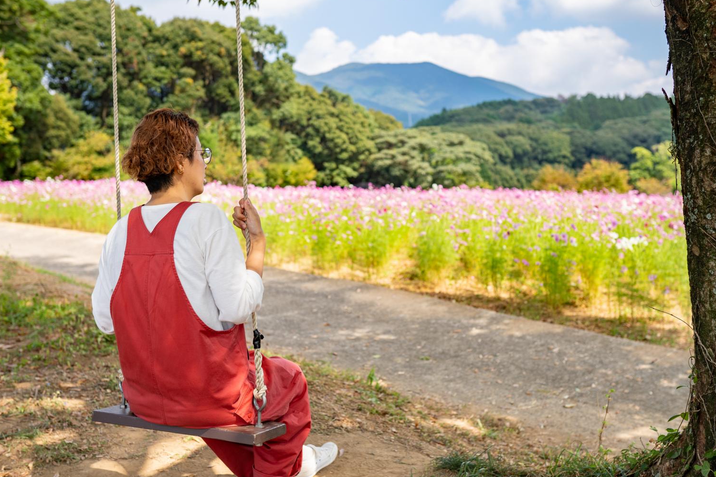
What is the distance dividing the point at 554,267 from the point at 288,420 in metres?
5.45

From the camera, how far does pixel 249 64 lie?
3698cm

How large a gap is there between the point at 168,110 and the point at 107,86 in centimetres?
3430

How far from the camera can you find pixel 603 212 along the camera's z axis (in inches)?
332

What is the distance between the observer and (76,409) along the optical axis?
3984 millimetres

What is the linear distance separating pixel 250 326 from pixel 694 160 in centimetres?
585

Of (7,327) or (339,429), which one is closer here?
(339,429)

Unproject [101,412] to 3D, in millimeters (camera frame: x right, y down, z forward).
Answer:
(-984, 669, 2575)

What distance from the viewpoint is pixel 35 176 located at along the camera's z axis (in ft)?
90.7

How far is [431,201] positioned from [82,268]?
17.6 feet

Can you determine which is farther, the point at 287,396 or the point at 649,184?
the point at 649,184

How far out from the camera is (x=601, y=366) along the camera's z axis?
569 centimetres

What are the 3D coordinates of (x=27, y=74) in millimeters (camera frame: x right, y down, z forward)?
(-12809, -6356, 25920)

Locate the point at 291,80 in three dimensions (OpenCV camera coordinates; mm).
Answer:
(-3786, -8977, 37978)

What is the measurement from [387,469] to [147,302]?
1.61 meters

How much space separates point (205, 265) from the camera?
7.34 feet

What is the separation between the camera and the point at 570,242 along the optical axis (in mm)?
7516

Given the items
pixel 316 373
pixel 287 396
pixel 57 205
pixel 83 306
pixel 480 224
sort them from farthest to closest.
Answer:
pixel 57 205
pixel 480 224
pixel 83 306
pixel 316 373
pixel 287 396

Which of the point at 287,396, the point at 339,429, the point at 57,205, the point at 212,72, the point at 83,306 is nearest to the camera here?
the point at 287,396

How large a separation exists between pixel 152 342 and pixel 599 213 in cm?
718

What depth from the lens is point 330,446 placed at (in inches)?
131

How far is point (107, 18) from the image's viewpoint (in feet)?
114

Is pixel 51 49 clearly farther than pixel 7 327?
Yes
